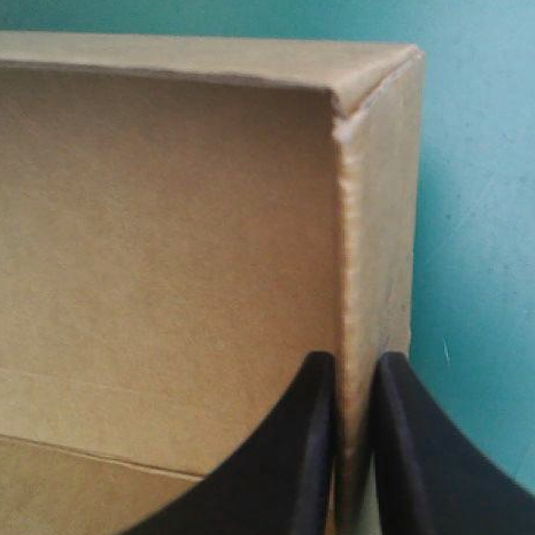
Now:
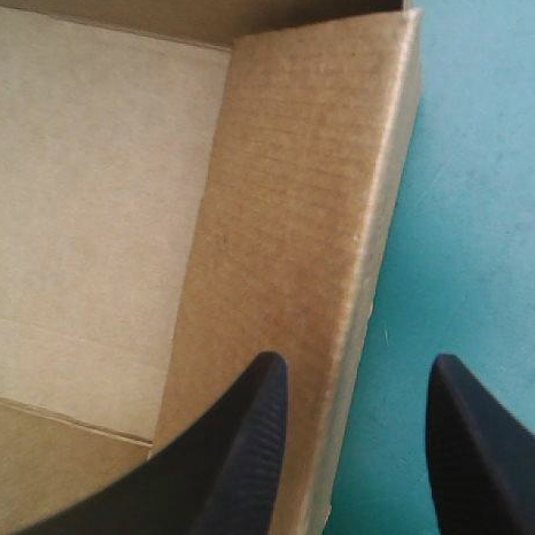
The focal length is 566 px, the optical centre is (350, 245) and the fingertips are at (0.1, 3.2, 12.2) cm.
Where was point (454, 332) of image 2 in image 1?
[518, 347]
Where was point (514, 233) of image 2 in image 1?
out of view
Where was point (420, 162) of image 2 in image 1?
[469, 171]
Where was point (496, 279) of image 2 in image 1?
out of view
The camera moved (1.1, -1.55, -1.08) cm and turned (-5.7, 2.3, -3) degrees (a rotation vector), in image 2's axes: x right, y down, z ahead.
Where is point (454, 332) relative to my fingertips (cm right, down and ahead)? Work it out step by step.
Same point in image 1: (518, 347)
Lens distortion: small
Corrected for the turn = (518, 347) rotated by (5.7, -2.3, 3) degrees = (488, 297)
Disparity in y = 297 - 332 = -35 px
Pixels from centre = 297 - 245 = 52 px
Depth = (focal length × move down - pixels from centre × move ahead) / disparity = (566 × (-1.55) - 52 × (-1.08)) / (-35) = (-877.3 - (-56.16)) / (-35) = -821.14 / (-35) = 23.5 cm
Right of the camera = (x - centre x) × depth / focal length = (454 - 350) × 23.5 / 566 = 4.3 cm
Down from the camera = (y - centre y) × depth / focal length = (332 - 245) × 23.5 / 566 = 3.6 cm
From the fingertips = (right, down, depth) - fingertips = (4.3, 3.6, 23.5) - (0.1, 3.2, 12.2) = (4.2, 0.4, 11.3) cm
Would closing now pinch that exact spot? no
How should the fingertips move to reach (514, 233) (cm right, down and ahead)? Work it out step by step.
Same point in image 1: out of view, so can't triangulate
Depth ≈ 23.6 cm
Right of the camera = (x - centre x) × depth / focal length = (514 - 350) × 23.6 / 566 = 6.8 cm
Down from the camera = (y - centre y) × depth / focal length = (233 - 245) × 23.6 / 566 = -0.5 cm
From the fingertips = (right, down, depth) - fingertips = (6.8, -0.5, 23.6) - (0.1, 3.2, 12.2) = (6.7, -3.7, 11.4) cm
Would closing now pinch that exact spot? no
